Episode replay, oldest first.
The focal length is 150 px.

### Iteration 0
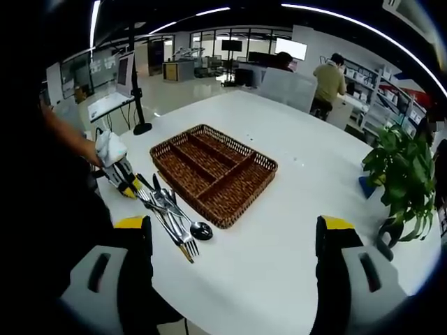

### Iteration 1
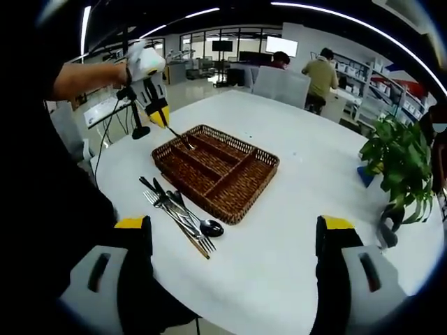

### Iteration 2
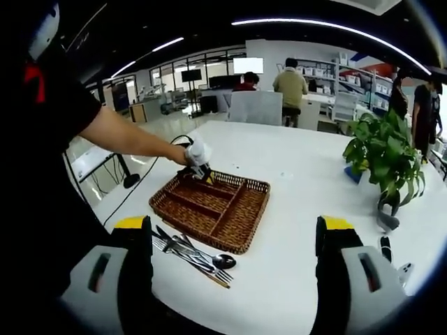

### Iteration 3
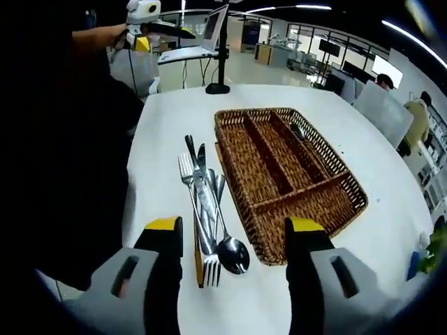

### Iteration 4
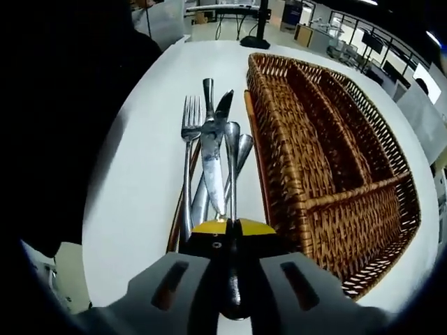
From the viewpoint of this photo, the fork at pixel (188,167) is 0.149 meters away.
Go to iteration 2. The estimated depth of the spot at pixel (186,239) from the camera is 0.369 meters.
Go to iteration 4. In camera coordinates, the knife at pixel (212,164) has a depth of 0.154 meters.
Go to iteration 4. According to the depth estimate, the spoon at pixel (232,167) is 0.149 meters from the camera.
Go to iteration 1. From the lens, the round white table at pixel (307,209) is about 0.361 meters away.
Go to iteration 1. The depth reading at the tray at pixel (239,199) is 0.387 meters.
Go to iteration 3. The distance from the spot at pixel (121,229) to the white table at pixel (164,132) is 0.275 meters.
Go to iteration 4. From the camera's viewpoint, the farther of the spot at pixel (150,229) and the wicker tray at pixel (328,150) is the wicker tray at pixel (328,150).
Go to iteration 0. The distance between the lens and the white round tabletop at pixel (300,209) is 0.370 meters.
